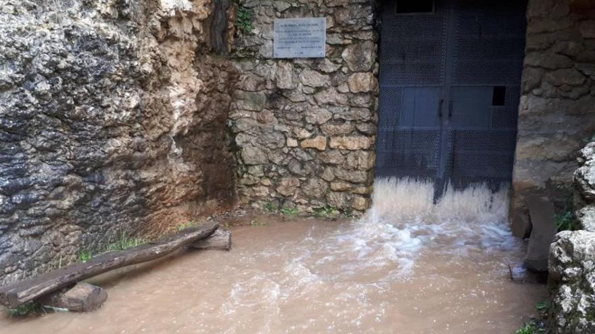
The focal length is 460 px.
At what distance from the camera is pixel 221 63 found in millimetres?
4488

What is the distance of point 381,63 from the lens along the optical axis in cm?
459

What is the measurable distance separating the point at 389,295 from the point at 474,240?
1417mm

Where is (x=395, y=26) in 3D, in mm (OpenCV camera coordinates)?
(969, -1385, 4508)

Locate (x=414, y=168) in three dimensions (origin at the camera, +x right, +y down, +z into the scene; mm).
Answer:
(1189, 14, 4641)

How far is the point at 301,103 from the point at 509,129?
2.02m

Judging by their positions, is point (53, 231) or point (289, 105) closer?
point (53, 231)

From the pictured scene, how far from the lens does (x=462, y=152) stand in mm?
4516

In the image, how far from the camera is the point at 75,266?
274 cm

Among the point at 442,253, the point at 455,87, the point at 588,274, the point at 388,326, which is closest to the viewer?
the point at 588,274

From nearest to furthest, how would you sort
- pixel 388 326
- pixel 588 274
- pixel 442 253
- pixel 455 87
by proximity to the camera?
1. pixel 588 274
2. pixel 388 326
3. pixel 442 253
4. pixel 455 87

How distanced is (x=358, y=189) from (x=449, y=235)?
3.19ft

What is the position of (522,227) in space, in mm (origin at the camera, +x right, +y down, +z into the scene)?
(1879, 507, 3814)

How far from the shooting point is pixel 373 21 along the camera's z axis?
14.3 ft

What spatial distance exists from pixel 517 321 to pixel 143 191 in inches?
107

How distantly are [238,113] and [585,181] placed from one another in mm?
3276

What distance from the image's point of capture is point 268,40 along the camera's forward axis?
15.1 feet

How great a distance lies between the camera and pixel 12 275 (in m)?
2.67

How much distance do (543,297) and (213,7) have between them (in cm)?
353

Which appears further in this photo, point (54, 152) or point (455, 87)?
point (455, 87)

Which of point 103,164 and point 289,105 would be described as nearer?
point 103,164

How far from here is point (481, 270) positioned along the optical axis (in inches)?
124

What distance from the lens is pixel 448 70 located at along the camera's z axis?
4445 millimetres
